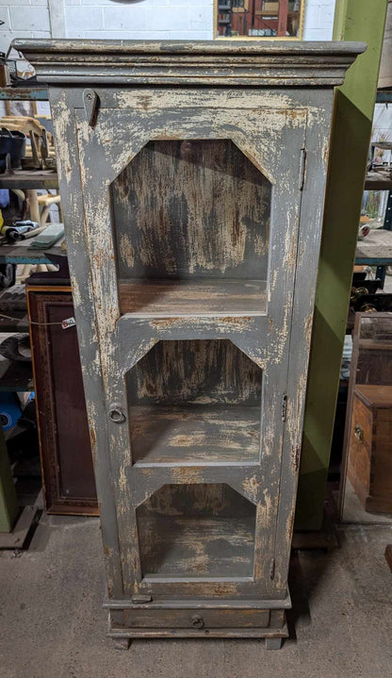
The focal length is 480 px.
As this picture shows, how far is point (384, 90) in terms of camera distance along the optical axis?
2074 mm

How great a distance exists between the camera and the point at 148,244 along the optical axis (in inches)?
62.7

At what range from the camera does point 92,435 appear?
1429 mm

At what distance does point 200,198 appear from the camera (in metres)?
1.55

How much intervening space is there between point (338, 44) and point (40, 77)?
2.13 ft

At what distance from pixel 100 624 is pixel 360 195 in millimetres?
1834

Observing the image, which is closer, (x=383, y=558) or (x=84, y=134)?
(x=84, y=134)

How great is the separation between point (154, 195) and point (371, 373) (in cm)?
125

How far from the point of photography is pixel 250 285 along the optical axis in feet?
4.98

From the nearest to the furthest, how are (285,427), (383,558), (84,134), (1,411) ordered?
(84,134), (285,427), (383,558), (1,411)

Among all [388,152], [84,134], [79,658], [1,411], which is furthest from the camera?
[388,152]

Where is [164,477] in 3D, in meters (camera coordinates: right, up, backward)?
(-0.10, -0.43, -1.48)

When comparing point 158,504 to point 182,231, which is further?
point 158,504

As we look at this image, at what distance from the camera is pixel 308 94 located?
1.09 m

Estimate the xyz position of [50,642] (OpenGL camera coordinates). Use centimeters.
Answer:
(-53, -111, -176)

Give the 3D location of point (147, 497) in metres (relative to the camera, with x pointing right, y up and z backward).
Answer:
(-0.15, -0.50, -1.51)

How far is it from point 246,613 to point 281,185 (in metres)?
1.43

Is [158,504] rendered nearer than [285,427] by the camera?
No

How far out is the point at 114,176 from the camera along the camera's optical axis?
115cm

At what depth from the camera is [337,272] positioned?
1759 millimetres

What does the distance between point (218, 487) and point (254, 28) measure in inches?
114

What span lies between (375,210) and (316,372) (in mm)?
2670

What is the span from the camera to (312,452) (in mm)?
2033
